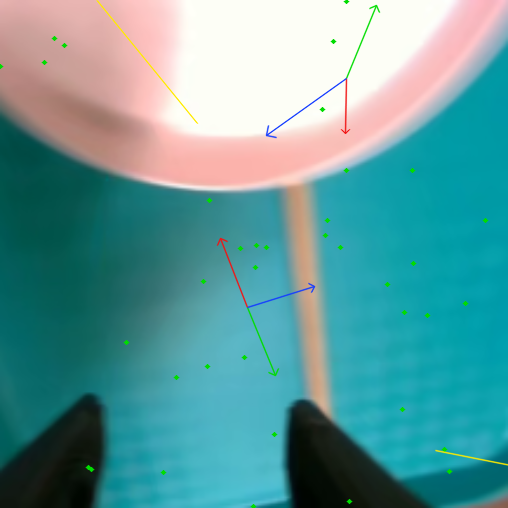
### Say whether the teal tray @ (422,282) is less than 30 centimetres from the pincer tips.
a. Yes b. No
a

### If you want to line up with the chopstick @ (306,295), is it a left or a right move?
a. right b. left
a

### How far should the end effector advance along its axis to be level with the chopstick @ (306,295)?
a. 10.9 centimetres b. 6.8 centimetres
a

